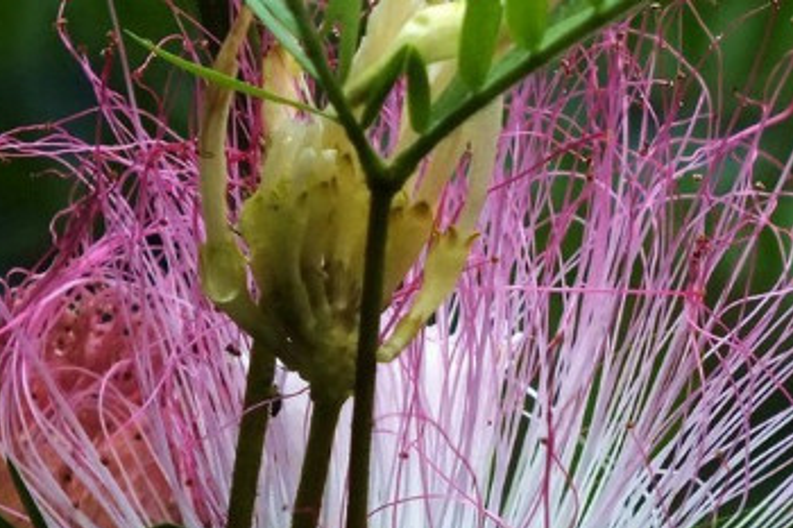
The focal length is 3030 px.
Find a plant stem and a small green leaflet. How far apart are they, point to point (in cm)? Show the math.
Plant stem: pixel (368, 379), depth ≈ 15.6 cm
Small green leaflet: pixel (225, 78), depth ≈ 15.4 cm
Offset in the image plane ≈ 1.7 cm
Depth offset = 15.6 − 15.4 = 0.2 cm
Straight-line distance = √(offset in the image plane² + depth offset²) = √(1.7² + 0.2²) = 1.7 cm
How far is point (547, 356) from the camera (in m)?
0.204
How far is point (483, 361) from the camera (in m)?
0.202
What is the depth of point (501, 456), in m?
0.201
